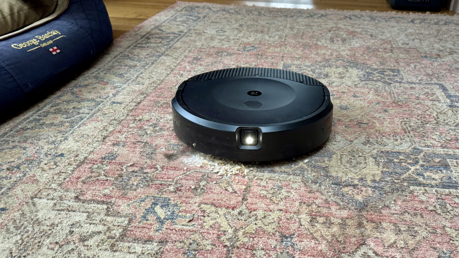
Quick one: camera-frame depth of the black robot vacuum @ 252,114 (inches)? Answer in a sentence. The black robot vacuum @ 252,114 appears at a camera distance of 41.7 inches.
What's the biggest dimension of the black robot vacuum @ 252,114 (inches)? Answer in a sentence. At full length, the black robot vacuum @ 252,114 measures close to 12.9 inches.
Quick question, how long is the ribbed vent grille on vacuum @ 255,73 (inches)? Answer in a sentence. At its longest, the ribbed vent grille on vacuum @ 255,73 measures roughly 12.6 inches.
